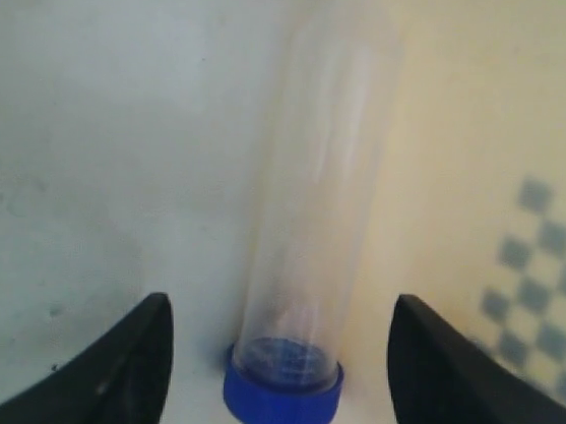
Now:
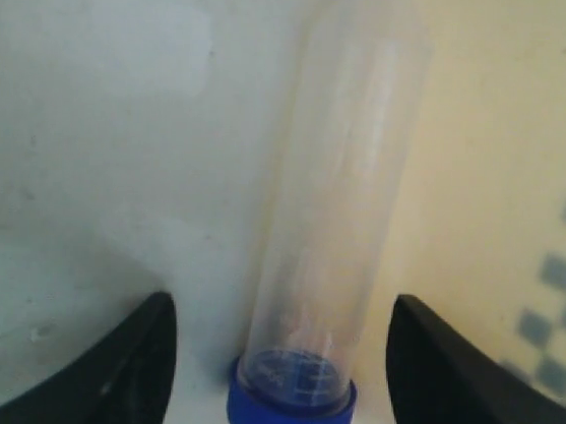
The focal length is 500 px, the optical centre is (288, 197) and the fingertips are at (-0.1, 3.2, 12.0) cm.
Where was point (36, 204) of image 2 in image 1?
[47, 195]
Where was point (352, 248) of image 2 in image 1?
[335, 239]
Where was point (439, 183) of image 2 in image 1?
[410, 176]
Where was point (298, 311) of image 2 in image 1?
[287, 298]
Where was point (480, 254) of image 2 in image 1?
[447, 241]
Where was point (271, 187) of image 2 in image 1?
[261, 183]
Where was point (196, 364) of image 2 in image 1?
[195, 351]
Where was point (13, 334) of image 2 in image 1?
[27, 314]
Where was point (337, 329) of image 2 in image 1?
[323, 314]
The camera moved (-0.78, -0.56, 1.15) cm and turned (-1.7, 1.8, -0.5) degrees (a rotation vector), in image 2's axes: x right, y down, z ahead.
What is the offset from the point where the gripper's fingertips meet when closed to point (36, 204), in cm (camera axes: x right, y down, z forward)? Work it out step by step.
In image 1: (47, 195)
Lens distortion: small
Without the rotation = (47, 195) rotated by (1.7, -1.8, 0.5) degrees = (27, 178)
Parallax in y = 178 − 204 = -26 px
Pixels from centre = 178 − 197 = -19 px
Depth = (focal length × move down − pixels from centre × move ahead) ÷ parallax = (500 × (-0.56) − (-19) × 1.15) ÷ (-26) = (-280 − (-21.85)) ÷ (-26) = -258.15 ÷ (-26) = 9.9 cm
Right of the camera = (x − centre x) × depth ÷ focal length = (36 − 288) × 9.9 ÷ 500 = -5.0 cm
Down from the camera = (y − centre y) × depth ÷ focal length = (204 − 197) × 9.9 ÷ 500 = 0.1 cm
From the fingertips = (right, down, depth) − fingertips = (-5.0, 0.1, 9.9) − (-0.1, 3.2, 12.0) = (-4.9, -3.1, -2.1) cm
Is that point where the fingertips would close? no
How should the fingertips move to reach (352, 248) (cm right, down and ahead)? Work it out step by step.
In image 1: (335, 239)
Lens distortion: small
Without the rotation = (335, 239) rotated by (1.7, -1.8, 0.5) degrees = (319, 224)
Parallax in x = 319 − 352 = -33 px
Pixels from centre = 319 − 288 = 31 px
Depth = (focal length × move right − pixels from centre × move ahead) ÷ parallax = (500 × (-0.78) − 31 × 1.15) ÷ (-33) = (-390 − 35.65) ÷ (-33) = -425.65 ÷ (-33) = 12.9 cm
Right of the camera = (x − centre x) × depth ÷ focal length = (352 − 288) × 12.9 ÷ 500 = 1.7 cm
Down from the camera = (y − centre y) × depth ÷ focal length = (248 − 197) × 12.9 ÷ 500 = 1.3 cm
From the fingertips = (right, down, depth) − fingertips = (1.7, 1.3, 12.9) − (-0.1, 3.2, 12.0) = (1.8, -1.9, 0.9) cm
Is that point where the fingertips would close? maybe
